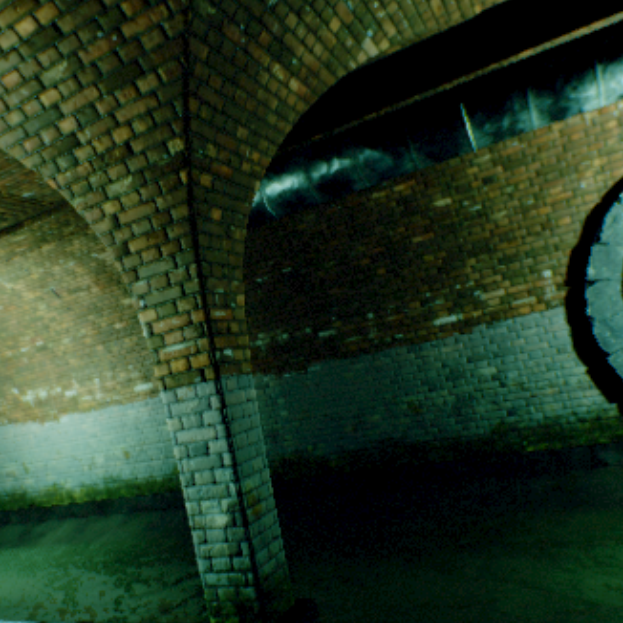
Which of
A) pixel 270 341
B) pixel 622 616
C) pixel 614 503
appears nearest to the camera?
pixel 622 616

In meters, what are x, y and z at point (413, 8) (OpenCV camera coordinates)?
(0.73, -2.28, 4.89)

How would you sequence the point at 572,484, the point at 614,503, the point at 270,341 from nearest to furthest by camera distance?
the point at 614,503 < the point at 572,484 < the point at 270,341

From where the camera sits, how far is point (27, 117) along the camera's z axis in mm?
3649

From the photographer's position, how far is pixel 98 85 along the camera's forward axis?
11.4ft

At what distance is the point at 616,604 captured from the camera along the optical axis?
4.70 meters

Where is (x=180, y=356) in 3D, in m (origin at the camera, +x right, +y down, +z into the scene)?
(-0.87, 0.30, 3.87)

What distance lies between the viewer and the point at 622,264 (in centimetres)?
732

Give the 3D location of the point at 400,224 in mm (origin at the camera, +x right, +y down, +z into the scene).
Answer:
(1070, -1090, 8133)

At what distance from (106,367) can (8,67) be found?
24.3ft

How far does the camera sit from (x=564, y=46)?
541 cm

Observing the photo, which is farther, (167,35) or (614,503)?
(614,503)

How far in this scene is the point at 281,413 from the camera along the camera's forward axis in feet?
29.8

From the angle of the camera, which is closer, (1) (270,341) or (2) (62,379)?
(1) (270,341)

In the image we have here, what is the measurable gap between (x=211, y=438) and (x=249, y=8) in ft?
8.43

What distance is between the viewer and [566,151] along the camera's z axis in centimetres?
735

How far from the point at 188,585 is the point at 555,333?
5.33 metres

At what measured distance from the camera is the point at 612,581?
5.42 metres

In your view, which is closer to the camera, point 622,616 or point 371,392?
point 622,616

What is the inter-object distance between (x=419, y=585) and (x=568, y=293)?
3892 mm

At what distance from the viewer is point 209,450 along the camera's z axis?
12.5 feet

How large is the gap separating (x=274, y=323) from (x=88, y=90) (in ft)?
19.1

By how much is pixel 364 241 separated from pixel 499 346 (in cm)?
216
